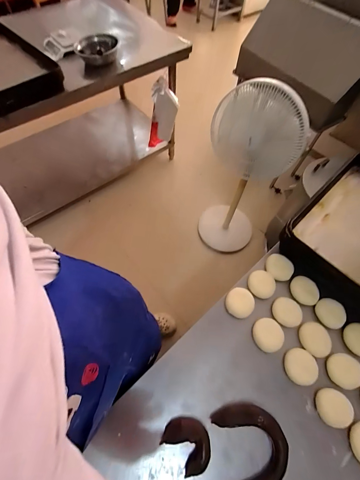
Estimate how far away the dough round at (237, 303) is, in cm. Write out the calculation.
Edge pixels: (239, 287), (239, 319)
Actual span ≈ 7.2 cm
Span in pixels = 319 - 287 = 32 px
Focal length ≈ 230 px
Distance = focal length · actual span / span in pixels = 230 · 7.2 / 32 = 51.8 cm
